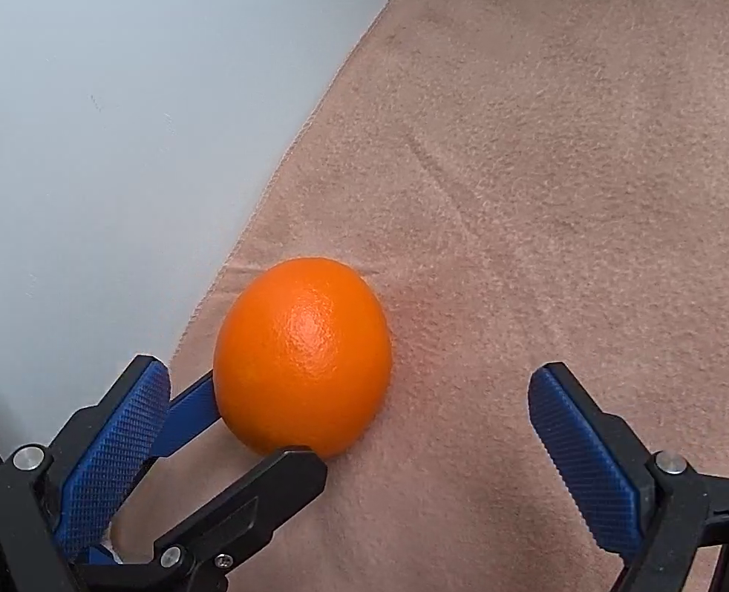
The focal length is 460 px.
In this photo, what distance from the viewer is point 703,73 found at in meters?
0.119

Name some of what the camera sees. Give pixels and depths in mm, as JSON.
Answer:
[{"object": "towel", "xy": [640, 176], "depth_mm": 131}, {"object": "white wall", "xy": [9, 65], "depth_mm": 129}, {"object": "orange", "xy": [303, 377], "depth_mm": 139}]

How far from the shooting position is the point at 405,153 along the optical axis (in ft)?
0.657

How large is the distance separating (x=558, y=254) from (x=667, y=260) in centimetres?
3.9

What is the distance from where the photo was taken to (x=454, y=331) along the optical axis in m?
0.162

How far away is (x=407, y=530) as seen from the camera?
0.146 m

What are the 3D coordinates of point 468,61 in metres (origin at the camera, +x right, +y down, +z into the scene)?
(0.051, -0.110, 0.193)

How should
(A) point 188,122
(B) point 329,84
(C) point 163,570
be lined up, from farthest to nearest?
(B) point 329,84, (A) point 188,122, (C) point 163,570

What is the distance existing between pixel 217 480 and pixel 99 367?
87mm

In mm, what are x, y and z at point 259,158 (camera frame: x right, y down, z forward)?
(-56, -73, 232)

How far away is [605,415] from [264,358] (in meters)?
0.099

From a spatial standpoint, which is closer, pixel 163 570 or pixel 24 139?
pixel 163 570

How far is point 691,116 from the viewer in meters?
0.121

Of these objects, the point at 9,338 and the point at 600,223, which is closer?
the point at 600,223

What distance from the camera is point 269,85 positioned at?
21.7 centimetres

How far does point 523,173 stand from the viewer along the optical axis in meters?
0.161

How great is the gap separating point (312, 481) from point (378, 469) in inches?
1.84

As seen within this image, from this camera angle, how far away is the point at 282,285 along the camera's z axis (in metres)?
0.150
